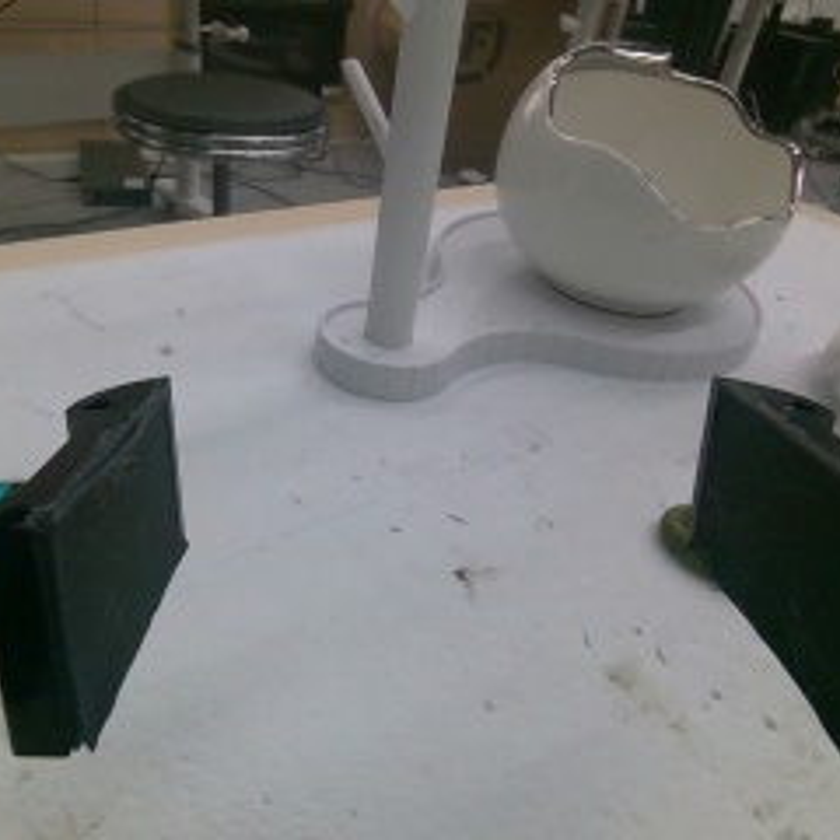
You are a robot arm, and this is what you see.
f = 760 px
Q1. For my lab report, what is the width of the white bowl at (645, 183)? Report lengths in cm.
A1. 12 cm

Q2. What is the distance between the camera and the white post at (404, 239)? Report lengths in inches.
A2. 11 in

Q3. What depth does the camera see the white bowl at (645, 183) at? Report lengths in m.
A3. 0.30 m

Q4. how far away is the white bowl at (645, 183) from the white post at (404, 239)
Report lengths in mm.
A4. 100 mm

